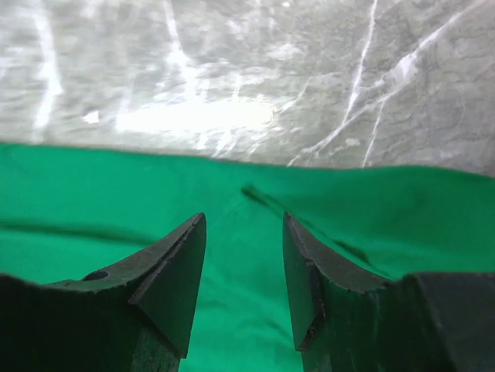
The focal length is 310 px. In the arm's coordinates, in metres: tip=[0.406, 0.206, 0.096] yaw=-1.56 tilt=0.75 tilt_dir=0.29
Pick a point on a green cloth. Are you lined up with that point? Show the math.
Green cloth: at (80, 209)
Where the gripper would land, going straight down: (268, 198)
Offset right in the picture ≈ -0.163 m
Offset up in the picture ≈ -0.019 m
Picture right, in the arm's axes = (cos(yaw), sin(yaw)) = (cos(-1.56), sin(-1.56)) = (0.011, -1.000)
Picture up, in the arm's axes = (-sin(yaw), cos(yaw)) = (1.000, 0.011)
Move = offset right × picture right + offset up × picture up = -0.163 × (0.011, -1.000) + (-0.019) × (1.000, 0.011) = (-0.021, 0.163) m
Goal = tip + move = (0.406, 0.206) + (-0.021, 0.163) = (0.385, 0.369) m
Distance to move = √((-0.021)² + 0.163²) = 0.164 m
Lined up (within 0.02 m)? 0.164 ≥ 0.02, so no
